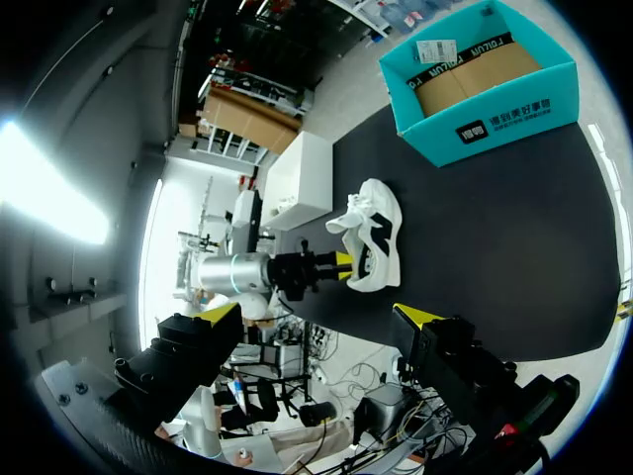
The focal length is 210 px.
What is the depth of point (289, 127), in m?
3.374
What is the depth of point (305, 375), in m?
1.832
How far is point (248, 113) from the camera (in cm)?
292.5
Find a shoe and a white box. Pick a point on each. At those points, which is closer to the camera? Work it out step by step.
Shoe: pixel (371, 233), depth ~ 45.2 cm
White box: pixel (302, 178), depth ~ 68.3 cm
Comparison: 45.2 < 68.3
Closer to the camera: shoe
